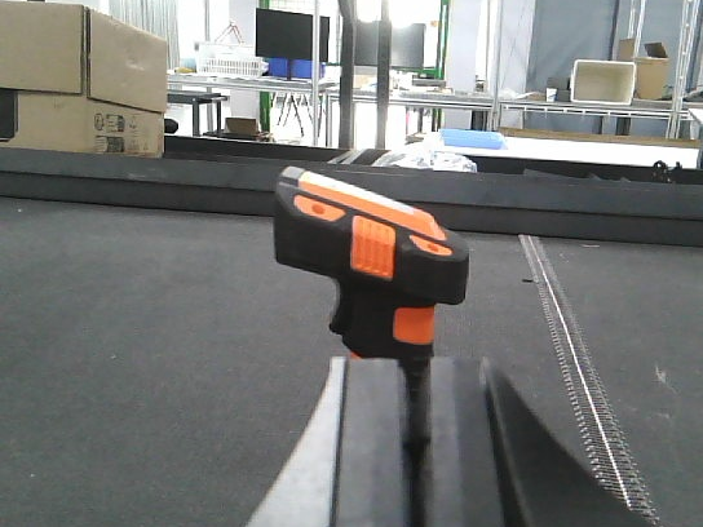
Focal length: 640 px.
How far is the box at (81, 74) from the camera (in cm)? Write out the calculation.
Actual span ~ 21.3 cm
Edges: (78, 150), (85, 8)
Span in pixels = sqrt((85 - 78)**2 + (150 - 8)**2) = 142 px
Depth = focal length * actual span / span in pixels = 640 * 21.3 / 142 = 96.0 cm
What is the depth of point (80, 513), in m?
0.34
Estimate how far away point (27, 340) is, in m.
0.54
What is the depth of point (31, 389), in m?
0.46
